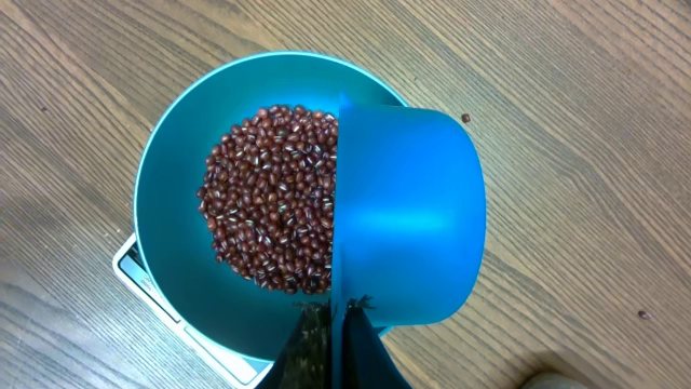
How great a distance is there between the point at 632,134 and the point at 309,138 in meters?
0.267

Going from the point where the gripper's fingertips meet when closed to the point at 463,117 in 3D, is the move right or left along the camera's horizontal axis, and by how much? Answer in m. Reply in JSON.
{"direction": "right", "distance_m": 0.099}

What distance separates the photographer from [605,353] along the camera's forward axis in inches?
11.37

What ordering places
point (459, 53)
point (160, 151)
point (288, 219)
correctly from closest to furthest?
point (160, 151), point (288, 219), point (459, 53)

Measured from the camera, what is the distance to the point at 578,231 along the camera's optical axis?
0.287 metres

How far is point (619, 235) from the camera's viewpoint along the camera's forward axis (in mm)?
287

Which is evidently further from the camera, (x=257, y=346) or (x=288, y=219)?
(x=288, y=219)

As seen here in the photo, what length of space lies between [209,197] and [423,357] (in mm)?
212

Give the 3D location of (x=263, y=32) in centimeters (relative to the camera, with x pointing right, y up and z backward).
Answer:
(-6.4, 13.1, -28.6)

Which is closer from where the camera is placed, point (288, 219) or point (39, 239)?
point (288, 219)

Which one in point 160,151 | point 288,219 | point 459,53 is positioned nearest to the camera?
point 160,151

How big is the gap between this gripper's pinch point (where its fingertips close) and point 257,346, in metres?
0.119

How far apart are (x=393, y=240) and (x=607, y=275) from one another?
0.918 feet

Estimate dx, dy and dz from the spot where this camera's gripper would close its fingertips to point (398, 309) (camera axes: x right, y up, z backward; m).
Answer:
(0.018, -0.002, -0.016)

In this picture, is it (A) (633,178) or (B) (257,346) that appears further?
(A) (633,178)

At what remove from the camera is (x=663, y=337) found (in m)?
0.288

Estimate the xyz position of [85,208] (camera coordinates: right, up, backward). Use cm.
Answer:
(-21.3, -1.3, -28.8)

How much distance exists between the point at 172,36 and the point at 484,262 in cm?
31.7

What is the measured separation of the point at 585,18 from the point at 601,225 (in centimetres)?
17.0

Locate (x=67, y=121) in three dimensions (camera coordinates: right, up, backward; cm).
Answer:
(-22.8, 5.9, -28.7)

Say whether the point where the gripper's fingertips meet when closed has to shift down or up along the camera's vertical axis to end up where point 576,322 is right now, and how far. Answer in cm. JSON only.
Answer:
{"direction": "down", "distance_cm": 7.3}

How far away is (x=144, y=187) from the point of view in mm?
189

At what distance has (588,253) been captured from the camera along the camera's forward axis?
28.7cm

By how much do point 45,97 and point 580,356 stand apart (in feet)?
1.615

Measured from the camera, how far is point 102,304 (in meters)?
0.289

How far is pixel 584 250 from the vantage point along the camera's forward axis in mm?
287

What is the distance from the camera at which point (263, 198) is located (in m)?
0.226
